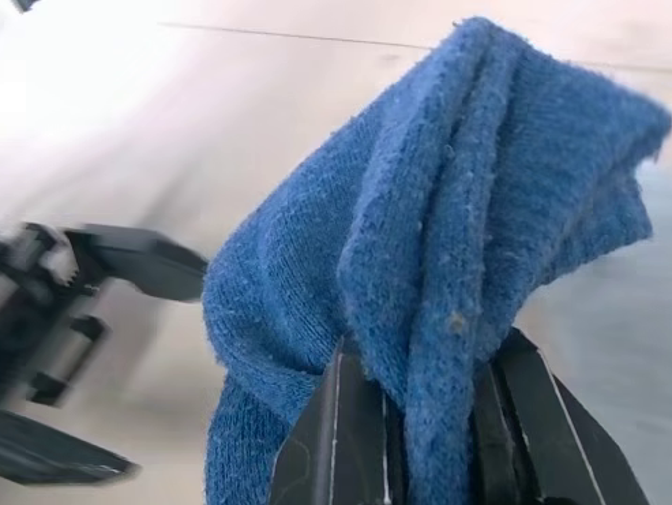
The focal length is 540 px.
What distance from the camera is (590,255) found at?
88 millimetres

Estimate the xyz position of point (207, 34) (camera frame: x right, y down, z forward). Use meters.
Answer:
(-0.091, -0.155, 0.396)

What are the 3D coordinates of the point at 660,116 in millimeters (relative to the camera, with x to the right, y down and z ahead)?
(51, -21, 82)

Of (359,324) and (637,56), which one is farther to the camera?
(637,56)

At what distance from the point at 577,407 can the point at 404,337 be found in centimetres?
2.3

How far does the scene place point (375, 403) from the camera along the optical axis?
0.064 m

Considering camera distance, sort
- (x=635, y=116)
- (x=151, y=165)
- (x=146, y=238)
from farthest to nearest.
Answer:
1. (x=151, y=165)
2. (x=146, y=238)
3. (x=635, y=116)

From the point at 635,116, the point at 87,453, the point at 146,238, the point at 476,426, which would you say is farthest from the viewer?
the point at 146,238

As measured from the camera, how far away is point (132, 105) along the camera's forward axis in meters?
0.376

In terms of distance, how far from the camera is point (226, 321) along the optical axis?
0.106 metres

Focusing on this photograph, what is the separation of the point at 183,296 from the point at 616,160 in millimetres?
160

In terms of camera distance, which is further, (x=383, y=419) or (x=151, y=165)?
(x=151, y=165)

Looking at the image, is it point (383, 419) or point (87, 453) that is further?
point (87, 453)

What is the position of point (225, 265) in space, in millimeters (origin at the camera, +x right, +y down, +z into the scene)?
(-23, 3, 115)

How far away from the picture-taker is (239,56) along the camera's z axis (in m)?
0.356

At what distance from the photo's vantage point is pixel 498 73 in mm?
83

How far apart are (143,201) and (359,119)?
224mm

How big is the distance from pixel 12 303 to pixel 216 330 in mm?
119

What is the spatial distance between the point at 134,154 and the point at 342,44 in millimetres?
141

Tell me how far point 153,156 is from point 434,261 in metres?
0.290

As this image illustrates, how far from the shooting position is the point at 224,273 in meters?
0.114

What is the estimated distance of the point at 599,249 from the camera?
88 mm

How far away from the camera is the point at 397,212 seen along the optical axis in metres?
0.070
